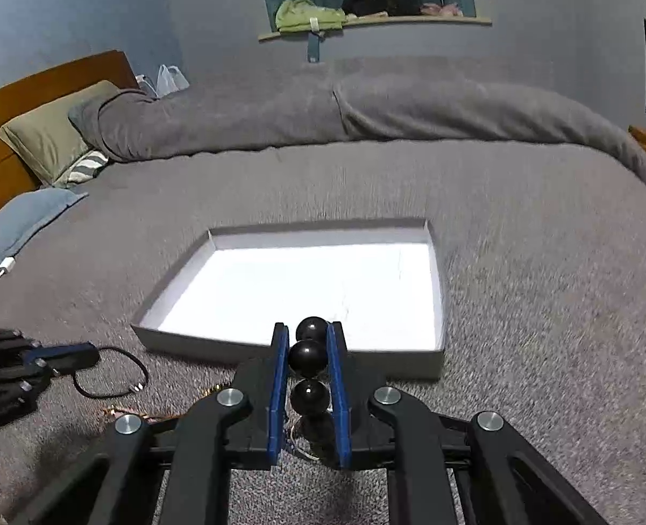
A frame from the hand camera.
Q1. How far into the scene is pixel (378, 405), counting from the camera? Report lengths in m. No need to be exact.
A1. 0.07 m

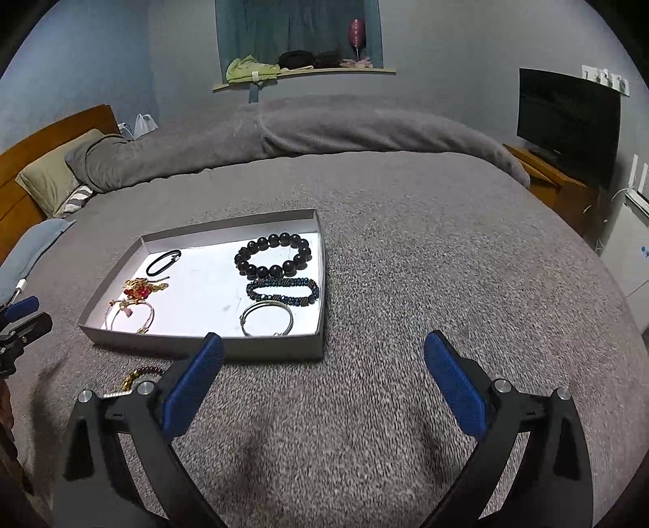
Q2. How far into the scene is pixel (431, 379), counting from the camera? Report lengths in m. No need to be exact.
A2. 0.16 m

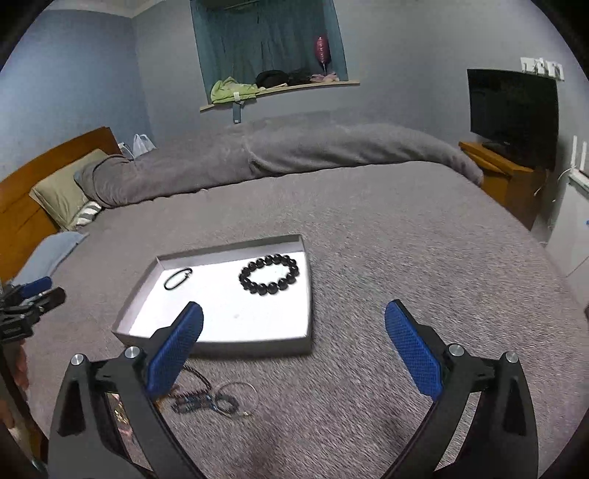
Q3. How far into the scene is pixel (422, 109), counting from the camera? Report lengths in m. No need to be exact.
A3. 1.82 m

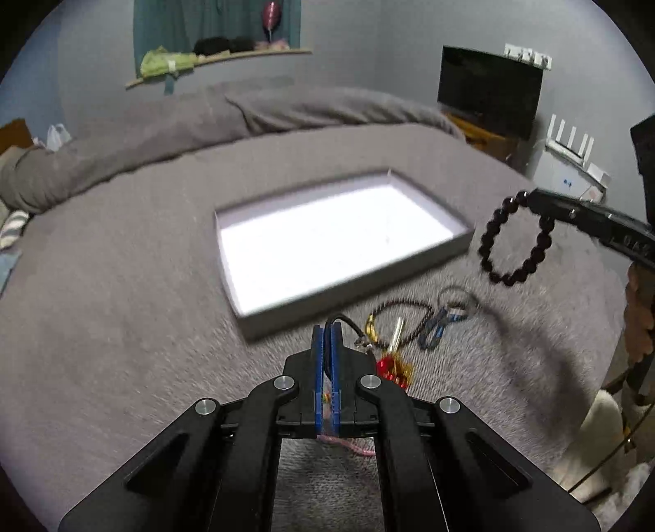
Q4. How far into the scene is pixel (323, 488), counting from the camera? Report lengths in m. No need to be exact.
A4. 0.12 m

